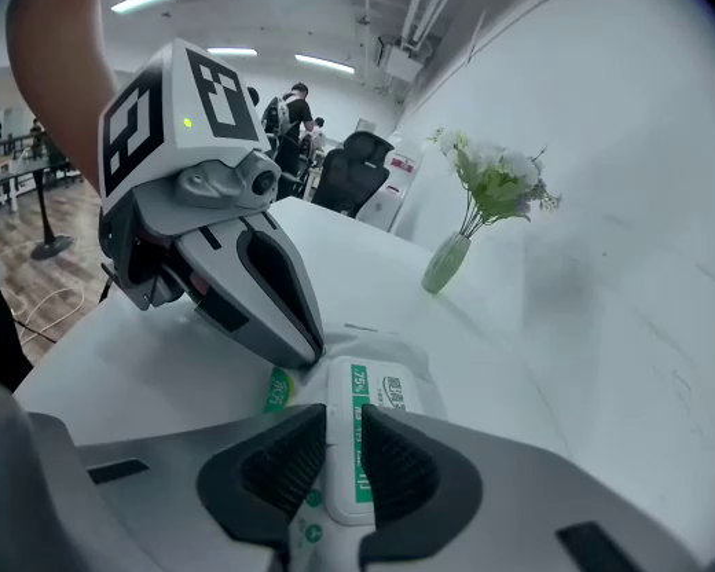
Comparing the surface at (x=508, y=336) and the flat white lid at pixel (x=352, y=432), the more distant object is the surface at (x=508, y=336).
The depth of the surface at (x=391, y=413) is 93 mm.
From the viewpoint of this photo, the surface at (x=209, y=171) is 86 mm away.
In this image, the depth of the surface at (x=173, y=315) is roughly 151 mm.
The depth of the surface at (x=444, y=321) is 352 mm.
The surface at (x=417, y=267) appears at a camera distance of 538 mm.
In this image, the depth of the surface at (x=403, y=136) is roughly 1582 mm.
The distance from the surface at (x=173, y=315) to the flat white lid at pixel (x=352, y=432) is 185 mm.
